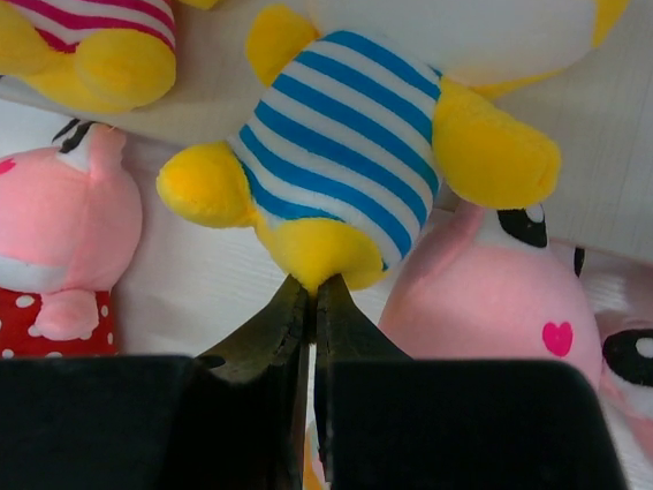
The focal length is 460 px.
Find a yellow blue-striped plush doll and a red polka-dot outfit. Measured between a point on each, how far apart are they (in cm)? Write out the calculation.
Yellow blue-striped plush doll: at (374, 112), depth ≈ 13.6 cm
Red polka-dot outfit: at (16, 339), depth ≈ 24.7 cm
Offset in the image plane ≈ 21.1 cm
Depth offset = 24.7 − 13.6 = 11.1 cm
Total distance = √(offset in the image plane² + depth offset²) = √(21.1² + 11.1²) = 23.8 cm
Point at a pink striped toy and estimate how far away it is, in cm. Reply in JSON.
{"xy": [68, 14], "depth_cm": 19.3}
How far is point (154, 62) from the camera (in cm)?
20.0
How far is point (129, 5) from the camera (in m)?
0.198
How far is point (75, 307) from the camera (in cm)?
24.7
